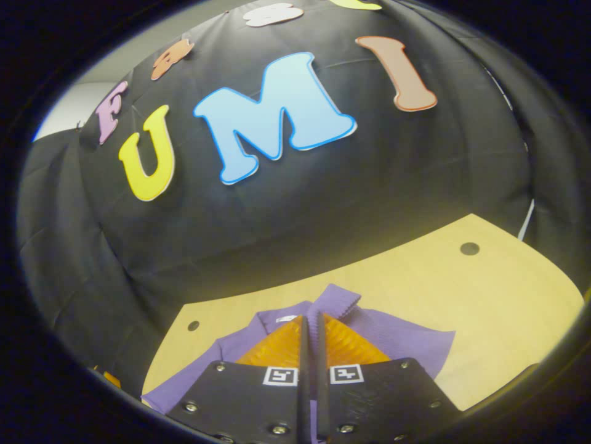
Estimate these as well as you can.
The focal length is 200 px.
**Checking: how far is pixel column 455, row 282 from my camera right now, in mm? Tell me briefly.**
From the lens, pixel column 455, row 282 is about 221 millimeters away.

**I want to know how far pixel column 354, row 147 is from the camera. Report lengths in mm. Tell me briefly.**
The depth of pixel column 354, row 147 is 385 millimeters.

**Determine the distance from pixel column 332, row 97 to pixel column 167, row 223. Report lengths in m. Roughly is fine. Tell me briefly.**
Pixel column 332, row 97 and pixel column 167, row 223 are 0.60 meters apart.

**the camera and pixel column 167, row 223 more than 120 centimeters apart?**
No

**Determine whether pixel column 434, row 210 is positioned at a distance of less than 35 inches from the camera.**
Yes

